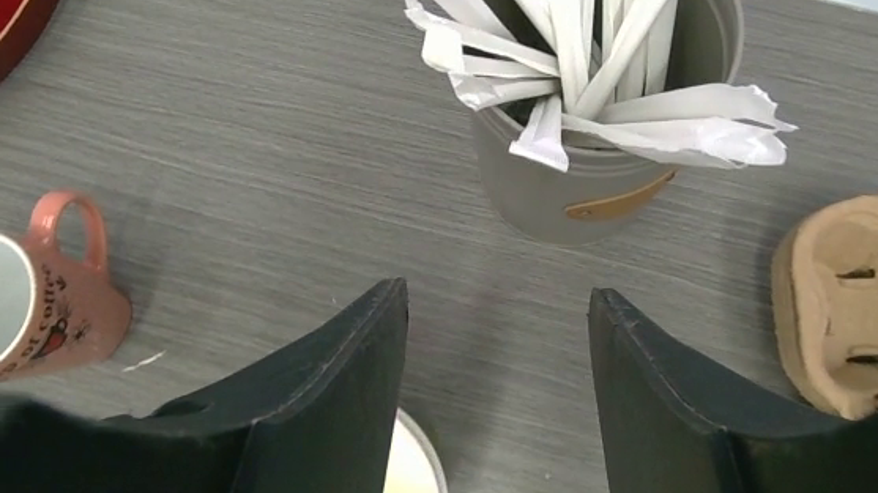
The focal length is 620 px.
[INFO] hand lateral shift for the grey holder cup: Right 30 millimetres.
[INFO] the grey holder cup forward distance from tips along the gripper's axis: 99 millimetres.
